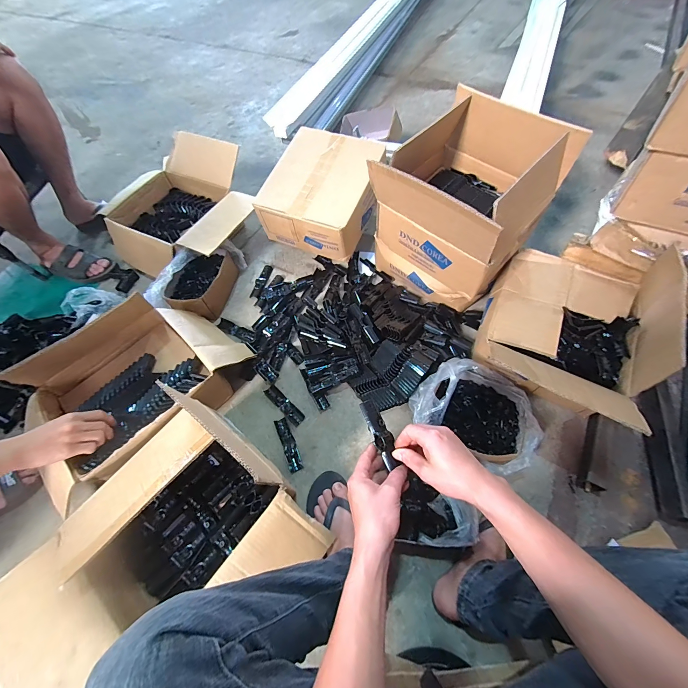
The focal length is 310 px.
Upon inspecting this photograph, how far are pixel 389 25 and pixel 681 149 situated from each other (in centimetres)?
180.2

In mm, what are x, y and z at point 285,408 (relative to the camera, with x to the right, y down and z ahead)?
(-150, 165, 789)

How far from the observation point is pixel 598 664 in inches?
11.64

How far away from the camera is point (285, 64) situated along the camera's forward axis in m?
1.84

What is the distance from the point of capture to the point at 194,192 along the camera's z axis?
1.13 metres

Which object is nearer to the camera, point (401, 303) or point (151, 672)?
point (151, 672)

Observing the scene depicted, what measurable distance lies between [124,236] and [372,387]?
36.31 inches

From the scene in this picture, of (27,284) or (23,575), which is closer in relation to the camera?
(23,575)

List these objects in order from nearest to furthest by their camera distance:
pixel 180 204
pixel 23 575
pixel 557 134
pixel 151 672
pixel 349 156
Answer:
pixel 151 672 → pixel 23 575 → pixel 557 134 → pixel 349 156 → pixel 180 204

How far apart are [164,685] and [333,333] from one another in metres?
0.66

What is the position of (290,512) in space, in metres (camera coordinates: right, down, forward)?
(-0.098, 0.309, 0.568)

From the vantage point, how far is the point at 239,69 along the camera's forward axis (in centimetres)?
186.0

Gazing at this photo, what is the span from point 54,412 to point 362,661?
831mm

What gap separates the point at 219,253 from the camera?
97.5cm

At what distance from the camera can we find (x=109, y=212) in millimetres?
1117

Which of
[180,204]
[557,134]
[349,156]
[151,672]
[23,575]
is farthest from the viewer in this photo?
[180,204]

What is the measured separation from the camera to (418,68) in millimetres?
1702

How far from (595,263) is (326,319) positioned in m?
0.70

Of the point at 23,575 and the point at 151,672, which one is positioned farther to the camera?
the point at 23,575

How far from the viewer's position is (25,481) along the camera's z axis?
2.377 feet

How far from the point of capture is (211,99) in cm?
169.2

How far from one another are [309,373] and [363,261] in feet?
1.41

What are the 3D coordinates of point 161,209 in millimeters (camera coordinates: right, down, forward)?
(-655, -483, 1116)
